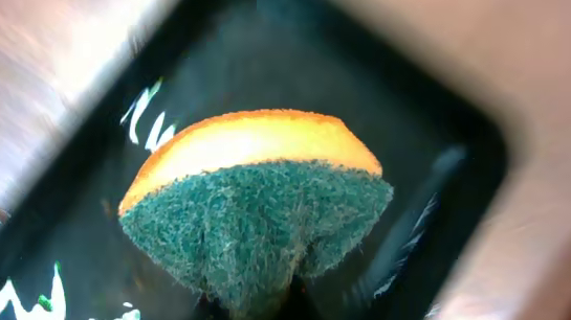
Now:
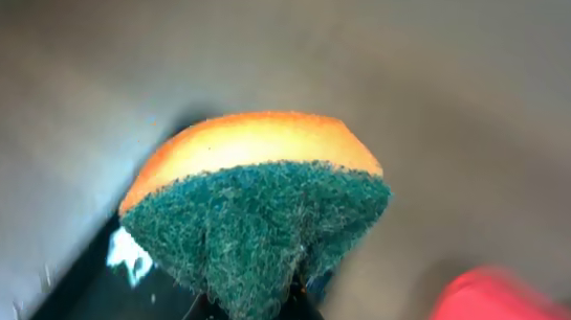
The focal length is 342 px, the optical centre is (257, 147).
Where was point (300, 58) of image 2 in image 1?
out of view
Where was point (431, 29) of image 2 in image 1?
out of view
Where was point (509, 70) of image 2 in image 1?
out of view
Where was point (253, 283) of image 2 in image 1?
on the gripper
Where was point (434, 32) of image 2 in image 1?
out of view
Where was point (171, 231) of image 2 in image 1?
on the gripper
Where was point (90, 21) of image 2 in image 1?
out of view
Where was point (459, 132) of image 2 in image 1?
out of view
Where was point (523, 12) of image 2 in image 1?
out of view
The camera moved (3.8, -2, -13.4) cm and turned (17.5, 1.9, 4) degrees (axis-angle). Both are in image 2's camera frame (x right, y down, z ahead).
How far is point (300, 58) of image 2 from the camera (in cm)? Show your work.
Match in image 1: out of view, so can't triangulate
Estimated depth ≈ 40.0 cm
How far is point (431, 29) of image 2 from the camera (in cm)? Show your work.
Match in image 1: out of view, so can't triangulate
Estimated depth ≈ 43.6 cm
